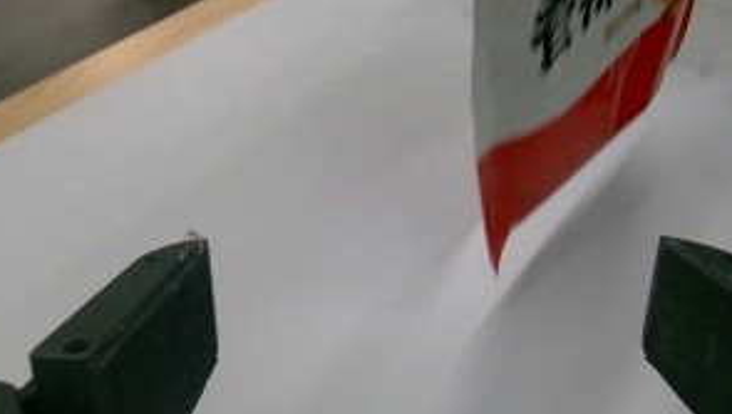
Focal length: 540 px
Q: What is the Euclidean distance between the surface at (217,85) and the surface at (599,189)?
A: Approximately 26.7 cm
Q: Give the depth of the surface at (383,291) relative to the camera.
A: Approximately 26.0 cm
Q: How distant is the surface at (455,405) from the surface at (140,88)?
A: Approximately 31.9 cm
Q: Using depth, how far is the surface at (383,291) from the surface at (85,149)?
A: Approximately 22.5 cm
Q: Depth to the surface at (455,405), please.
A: Approximately 21.8 cm
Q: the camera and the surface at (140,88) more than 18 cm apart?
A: Yep
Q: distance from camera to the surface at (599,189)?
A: Approximately 29.6 cm
